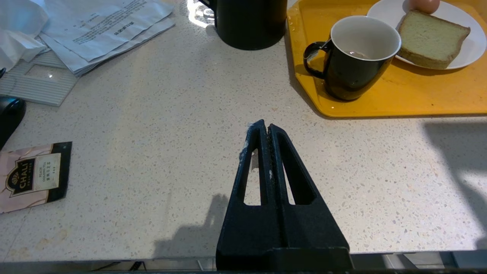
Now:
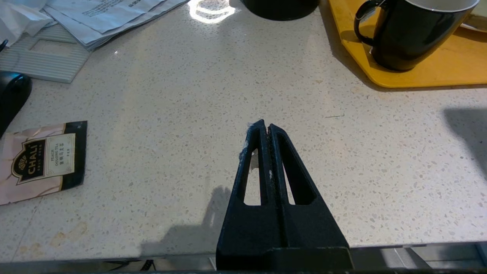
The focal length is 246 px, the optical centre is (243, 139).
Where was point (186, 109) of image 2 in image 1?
[157, 133]
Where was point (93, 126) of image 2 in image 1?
[77, 146]
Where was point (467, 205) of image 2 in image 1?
[383, 222]
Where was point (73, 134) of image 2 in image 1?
[59, 154]
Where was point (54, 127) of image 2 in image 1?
[43, 147]
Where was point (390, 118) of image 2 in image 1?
[331, 144]
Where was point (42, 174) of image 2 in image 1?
[31, 188]
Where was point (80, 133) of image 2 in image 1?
[65, 153]
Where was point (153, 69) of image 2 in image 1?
[131, 95]
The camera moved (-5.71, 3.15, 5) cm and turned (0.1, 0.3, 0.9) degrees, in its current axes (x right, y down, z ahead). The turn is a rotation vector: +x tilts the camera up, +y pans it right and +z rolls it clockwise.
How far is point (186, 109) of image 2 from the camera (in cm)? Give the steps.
Match in image 1: (157, 133)
Lens distortion: small
Corrected for the turn = (157, 133) rotated by (-0.1, -0.3, -0.9) degrees = (155, 135)
Shift in x = 155 - 186 = -31 px
Pixels from centre = 155 - 243 = -88 px
Depth = (focal length * move right - pixels from centre * move ahead) / shift = (246 * (-5.71) - (-88) * 5) / (-31) = (-1404.66 - (-440)) / (-31) = -964.66 / (-31) = 31.1 cm
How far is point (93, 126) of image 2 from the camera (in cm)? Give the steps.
Match in image 1: (77, 146)
Lens distortion: small
Corrected for the turn = (77, 146) rotated by (-0.1, -0.3, -0.9) degrees = (75, 149)
Shift in y = 149 - 126 = 23 px
Pixels from centre = 149 - 139 = 10 px
Depth = (focal length * move down - pixels from centre * move ahead) / shift = (246 * 3.15 - 10 * 5) / 23 = (774.9 - 50) / 23 = 724.9 / 23 = 31.5 cm
